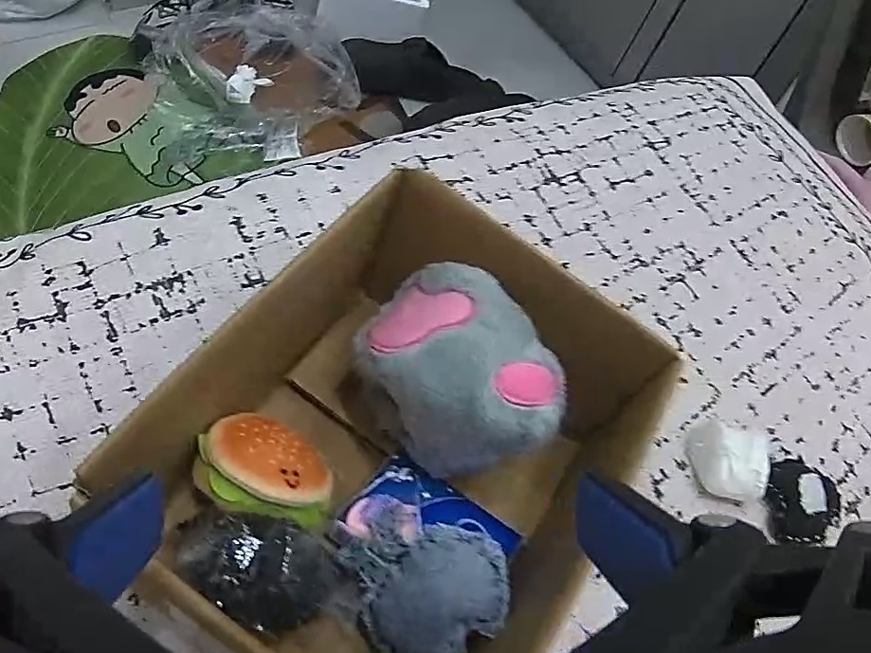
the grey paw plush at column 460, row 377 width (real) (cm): 6.8
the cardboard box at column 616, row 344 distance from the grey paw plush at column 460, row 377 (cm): 8.0
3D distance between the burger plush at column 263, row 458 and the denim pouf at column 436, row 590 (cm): 8.3
